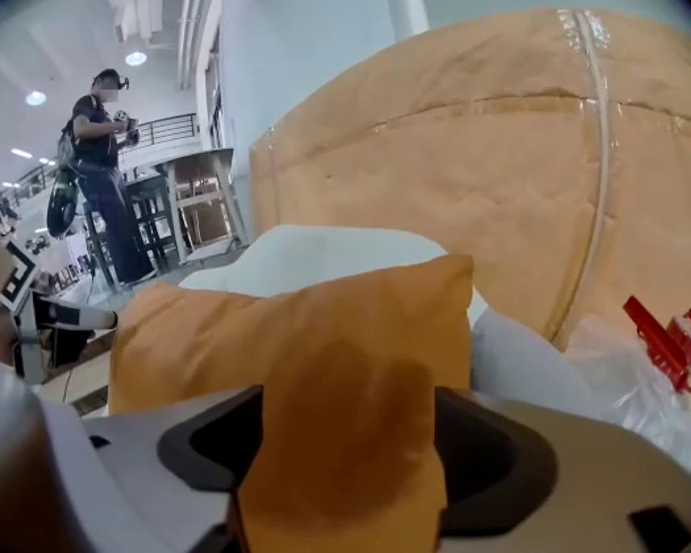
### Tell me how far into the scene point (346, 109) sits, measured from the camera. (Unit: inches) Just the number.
20.6

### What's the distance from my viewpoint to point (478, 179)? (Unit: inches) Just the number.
13.6

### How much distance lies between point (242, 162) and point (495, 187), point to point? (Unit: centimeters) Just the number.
199.2

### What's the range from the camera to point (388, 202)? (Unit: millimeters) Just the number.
535

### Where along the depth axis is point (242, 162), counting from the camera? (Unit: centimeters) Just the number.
159.8

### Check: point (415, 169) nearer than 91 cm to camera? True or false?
true

